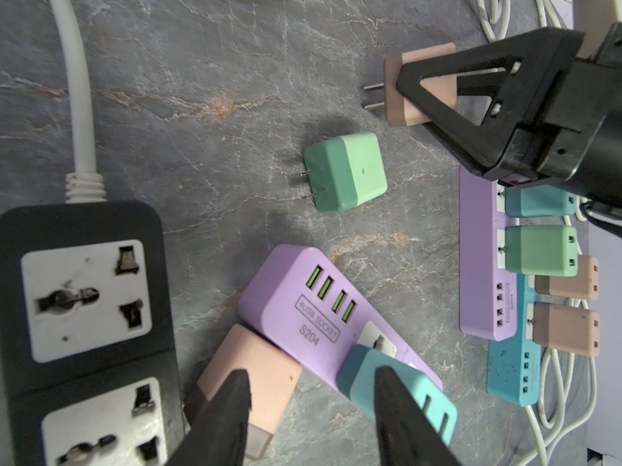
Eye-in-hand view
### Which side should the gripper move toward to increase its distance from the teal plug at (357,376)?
left

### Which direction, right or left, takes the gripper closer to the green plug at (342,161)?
right

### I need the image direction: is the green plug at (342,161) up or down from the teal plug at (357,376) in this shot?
up

